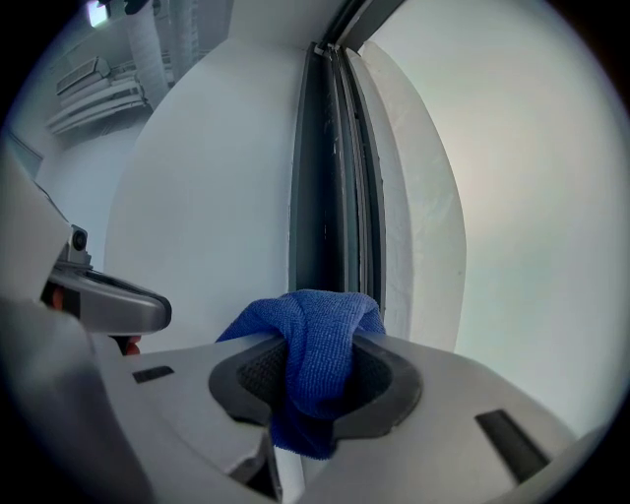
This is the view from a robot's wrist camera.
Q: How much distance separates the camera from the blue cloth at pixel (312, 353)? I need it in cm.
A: 7.6 centimeters.
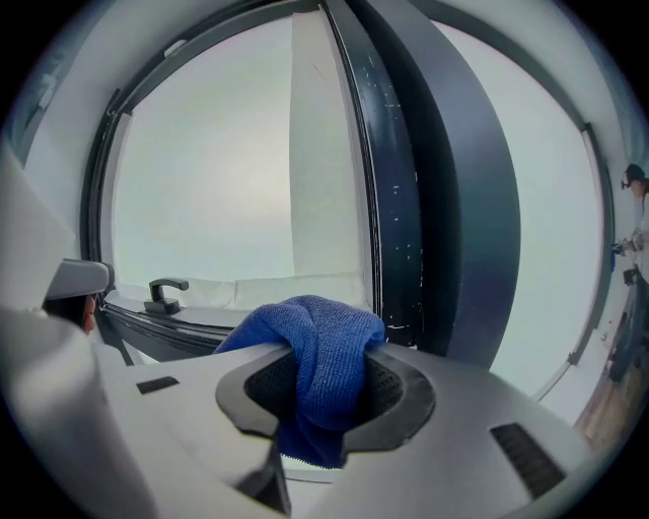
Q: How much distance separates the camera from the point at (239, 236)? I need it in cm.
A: 21.0 centimeters.
